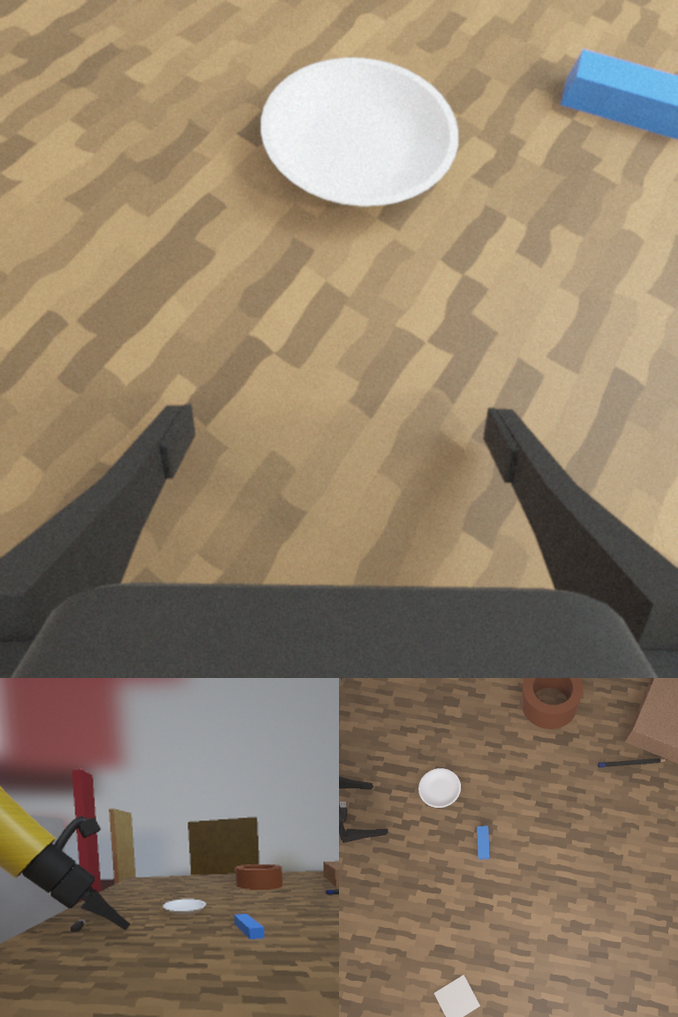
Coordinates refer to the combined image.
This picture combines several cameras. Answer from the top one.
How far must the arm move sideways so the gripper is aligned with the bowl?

0.8 cm to the right

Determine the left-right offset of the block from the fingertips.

12.4 cm to the right

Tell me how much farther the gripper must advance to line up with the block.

10.6 cm

